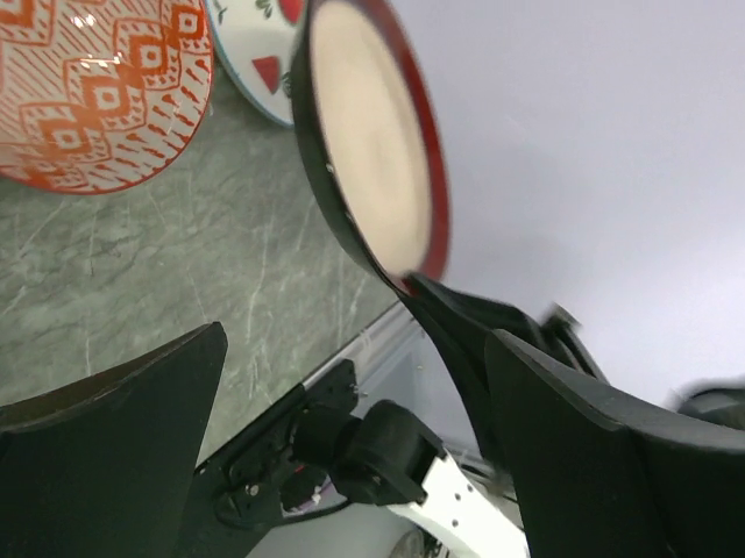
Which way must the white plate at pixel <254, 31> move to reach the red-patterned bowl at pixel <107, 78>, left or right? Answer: left
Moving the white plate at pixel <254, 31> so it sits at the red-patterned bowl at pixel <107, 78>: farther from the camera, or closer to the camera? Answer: closer
